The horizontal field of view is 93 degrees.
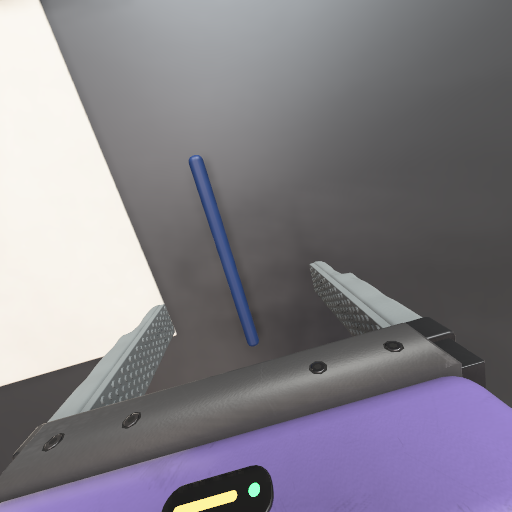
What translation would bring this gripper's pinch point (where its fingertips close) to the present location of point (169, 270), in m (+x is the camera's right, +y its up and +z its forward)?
(-0.067, 0.019, 0.035)

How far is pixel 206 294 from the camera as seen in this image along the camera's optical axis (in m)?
0.23

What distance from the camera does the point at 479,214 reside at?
0.743ft

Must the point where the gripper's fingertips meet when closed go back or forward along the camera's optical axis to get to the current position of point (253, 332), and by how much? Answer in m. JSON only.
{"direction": "forward", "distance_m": 0.046}

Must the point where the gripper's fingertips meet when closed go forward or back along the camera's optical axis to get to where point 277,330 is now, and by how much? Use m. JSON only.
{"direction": "forward", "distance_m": 0.057}

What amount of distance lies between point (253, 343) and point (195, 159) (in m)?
0.17

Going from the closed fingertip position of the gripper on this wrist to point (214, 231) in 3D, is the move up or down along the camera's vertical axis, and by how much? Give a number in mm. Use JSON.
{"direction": "up", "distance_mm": 52}

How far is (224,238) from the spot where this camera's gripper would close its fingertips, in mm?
54

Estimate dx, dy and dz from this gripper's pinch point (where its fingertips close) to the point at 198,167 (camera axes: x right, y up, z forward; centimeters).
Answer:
(-3.4, 10.1, 0.7)

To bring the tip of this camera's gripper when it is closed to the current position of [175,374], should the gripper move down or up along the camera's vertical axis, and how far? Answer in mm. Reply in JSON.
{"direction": "down", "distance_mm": 88}

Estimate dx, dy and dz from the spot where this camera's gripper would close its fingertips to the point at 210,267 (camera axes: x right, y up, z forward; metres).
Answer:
(-0.030, 0.021, 0.037)

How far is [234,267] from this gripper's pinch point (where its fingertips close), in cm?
3.8

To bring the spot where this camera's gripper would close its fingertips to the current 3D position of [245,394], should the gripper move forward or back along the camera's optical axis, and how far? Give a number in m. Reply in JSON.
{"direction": "back", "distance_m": 0.122}

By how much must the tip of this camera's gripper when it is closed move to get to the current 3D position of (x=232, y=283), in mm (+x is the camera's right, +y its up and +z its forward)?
(-10, 7, 32)

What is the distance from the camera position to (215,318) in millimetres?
232

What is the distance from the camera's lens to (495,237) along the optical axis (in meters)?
0.23

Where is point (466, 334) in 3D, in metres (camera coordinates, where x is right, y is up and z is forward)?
(0.225, -0.084, 0.258)

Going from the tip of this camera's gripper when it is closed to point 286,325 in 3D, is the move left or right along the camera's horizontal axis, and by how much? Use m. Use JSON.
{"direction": "right", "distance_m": 0.041}
